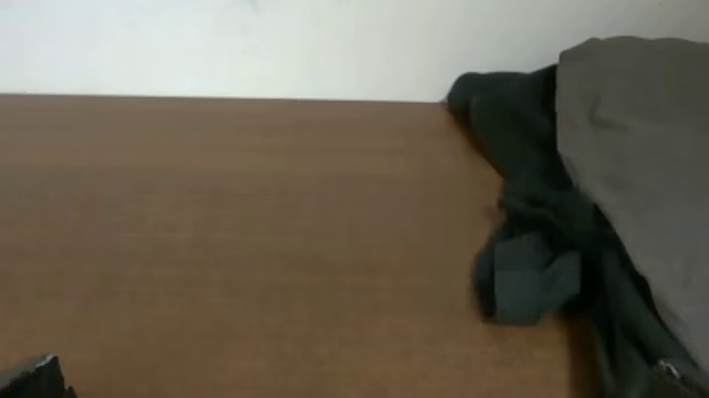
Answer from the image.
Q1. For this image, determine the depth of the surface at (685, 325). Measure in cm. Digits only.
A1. 29.5

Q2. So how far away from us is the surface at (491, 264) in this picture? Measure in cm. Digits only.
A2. 38.3

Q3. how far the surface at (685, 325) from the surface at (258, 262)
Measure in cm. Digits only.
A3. 24.5

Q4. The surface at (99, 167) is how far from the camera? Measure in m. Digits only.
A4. 0.501

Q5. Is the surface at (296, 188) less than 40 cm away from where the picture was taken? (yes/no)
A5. no

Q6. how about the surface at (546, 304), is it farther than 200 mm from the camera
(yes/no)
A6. yes

